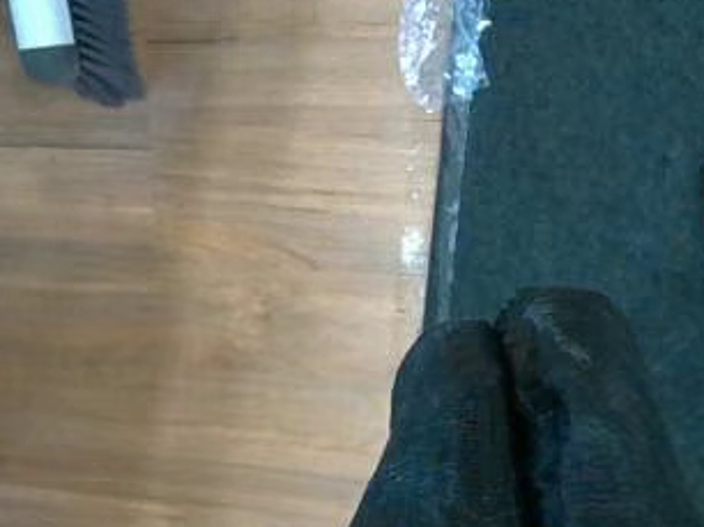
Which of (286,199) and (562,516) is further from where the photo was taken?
(286,199)

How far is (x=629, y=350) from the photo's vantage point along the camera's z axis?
0.081m

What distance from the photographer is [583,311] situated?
8.3 cm

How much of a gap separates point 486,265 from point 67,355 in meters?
0.367

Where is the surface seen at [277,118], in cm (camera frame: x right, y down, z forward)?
(-5.7, -11.4, 73.6)

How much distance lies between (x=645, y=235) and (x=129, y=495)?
1.601 feet

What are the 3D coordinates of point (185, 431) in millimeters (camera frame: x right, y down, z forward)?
(-135, 137, 808)

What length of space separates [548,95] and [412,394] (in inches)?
24.02

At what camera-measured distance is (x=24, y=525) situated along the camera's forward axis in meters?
0.888

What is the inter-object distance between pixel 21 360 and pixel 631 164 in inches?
21.27

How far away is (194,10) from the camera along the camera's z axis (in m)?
0.738

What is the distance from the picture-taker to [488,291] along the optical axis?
727 millimetres

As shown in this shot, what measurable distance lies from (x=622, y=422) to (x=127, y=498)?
2.699 feet

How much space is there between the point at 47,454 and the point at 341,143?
1.274 feet

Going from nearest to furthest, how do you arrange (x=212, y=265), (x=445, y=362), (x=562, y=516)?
(x=562, y=516), (x=445, y=362), (x=212, y=265)

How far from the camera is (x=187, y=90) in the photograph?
0.760 meters

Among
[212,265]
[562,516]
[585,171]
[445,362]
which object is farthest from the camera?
[212,265]

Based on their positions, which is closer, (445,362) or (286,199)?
(445,362)

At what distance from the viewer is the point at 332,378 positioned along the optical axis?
747mm

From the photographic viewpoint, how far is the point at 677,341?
2.213ft

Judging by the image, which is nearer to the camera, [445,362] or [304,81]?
[445,362]

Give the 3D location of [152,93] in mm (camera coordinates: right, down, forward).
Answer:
(-159, -138, 769)

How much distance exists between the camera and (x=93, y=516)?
2.824 feet
